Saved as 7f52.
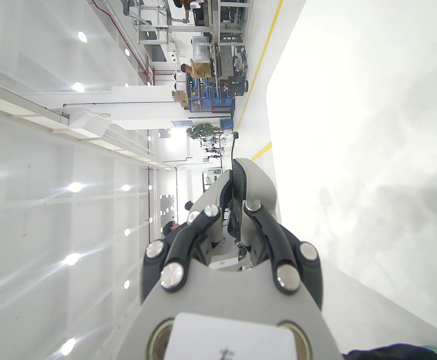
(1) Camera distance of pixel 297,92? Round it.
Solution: 0.4m
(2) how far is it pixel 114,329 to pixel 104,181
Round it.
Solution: 4.5m
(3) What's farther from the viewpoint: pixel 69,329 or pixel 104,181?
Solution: pixel 104,181
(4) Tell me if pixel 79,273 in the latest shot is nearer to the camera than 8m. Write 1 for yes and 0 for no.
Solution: 1
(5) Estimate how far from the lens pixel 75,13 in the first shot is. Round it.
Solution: 4.3m
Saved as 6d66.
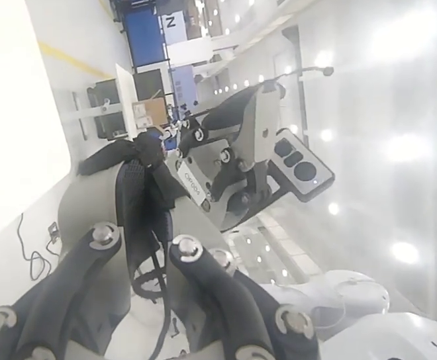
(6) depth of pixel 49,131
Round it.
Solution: 0.6m
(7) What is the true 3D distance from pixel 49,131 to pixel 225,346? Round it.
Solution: 0.7m
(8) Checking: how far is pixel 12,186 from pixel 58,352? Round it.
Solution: 0.5m
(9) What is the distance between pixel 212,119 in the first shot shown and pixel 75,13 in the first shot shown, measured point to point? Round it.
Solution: 4.8m
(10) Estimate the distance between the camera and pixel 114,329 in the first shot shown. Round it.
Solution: 4.5m
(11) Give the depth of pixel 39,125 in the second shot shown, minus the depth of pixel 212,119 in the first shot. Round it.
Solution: -4.9m
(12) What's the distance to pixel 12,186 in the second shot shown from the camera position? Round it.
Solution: 0.4m
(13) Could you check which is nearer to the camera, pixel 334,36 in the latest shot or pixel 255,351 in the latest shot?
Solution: pixel 255,351 in the latest shot
